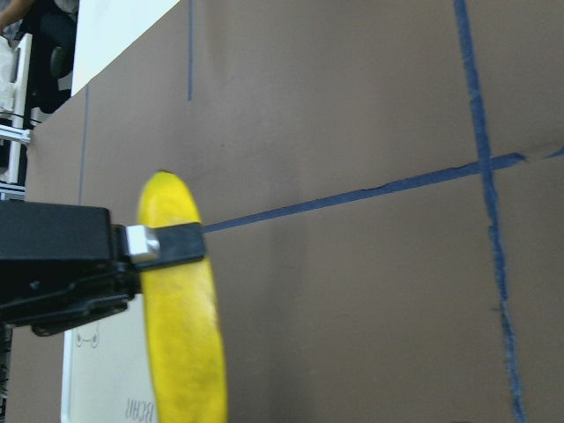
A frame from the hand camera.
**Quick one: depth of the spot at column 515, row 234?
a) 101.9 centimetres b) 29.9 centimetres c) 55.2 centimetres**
b) 29.9 centimetres

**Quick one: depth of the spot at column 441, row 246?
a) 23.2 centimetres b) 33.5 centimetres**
b) 33.5 centimetres

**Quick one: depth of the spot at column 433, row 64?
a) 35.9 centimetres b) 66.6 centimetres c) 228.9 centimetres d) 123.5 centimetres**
a) 35.9 centimetres

